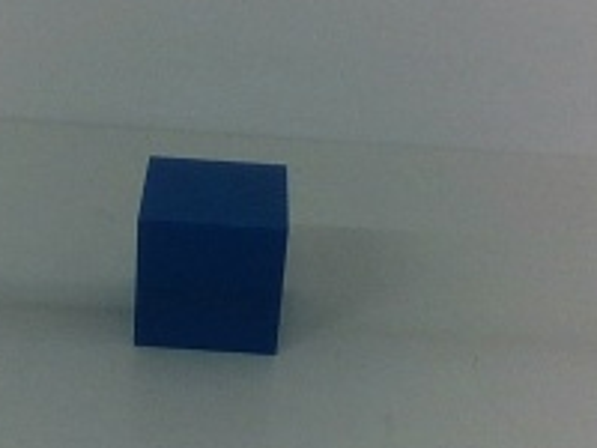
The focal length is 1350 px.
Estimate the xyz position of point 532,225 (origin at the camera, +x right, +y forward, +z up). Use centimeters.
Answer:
(10.0, 59.5, -0.1)

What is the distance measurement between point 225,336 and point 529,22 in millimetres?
249

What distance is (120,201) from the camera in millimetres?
575

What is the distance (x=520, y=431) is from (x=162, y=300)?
12.8 cm

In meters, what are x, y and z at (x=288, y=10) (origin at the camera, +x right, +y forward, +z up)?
(-0.005, 0.629, 0.098)

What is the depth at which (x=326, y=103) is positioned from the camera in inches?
25.61

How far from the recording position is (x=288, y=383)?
0.461 meters

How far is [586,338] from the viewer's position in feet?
1.674

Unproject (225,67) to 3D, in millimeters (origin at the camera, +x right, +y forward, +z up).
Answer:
(-35, 639, 74)

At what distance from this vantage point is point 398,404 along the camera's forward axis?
0.457m

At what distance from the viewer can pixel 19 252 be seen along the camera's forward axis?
0.525 meters

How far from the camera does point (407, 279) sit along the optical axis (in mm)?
538

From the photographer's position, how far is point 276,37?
63.4 cm

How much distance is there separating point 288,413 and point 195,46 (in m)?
0.241

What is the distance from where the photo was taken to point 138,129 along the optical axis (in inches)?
25.50
